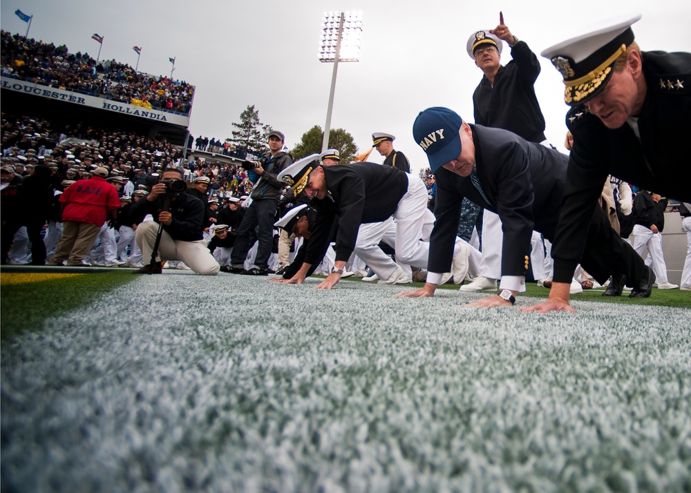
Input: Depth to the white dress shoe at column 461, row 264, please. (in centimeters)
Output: 330.9 cm
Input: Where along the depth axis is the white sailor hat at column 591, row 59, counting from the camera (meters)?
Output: 1.236 m
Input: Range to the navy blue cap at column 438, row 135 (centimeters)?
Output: 167.4 cm
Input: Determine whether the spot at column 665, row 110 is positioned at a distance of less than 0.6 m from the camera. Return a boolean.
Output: false
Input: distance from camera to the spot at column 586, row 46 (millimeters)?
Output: 1237 mm
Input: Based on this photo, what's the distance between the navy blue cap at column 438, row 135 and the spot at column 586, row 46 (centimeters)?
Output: 52.8 cm
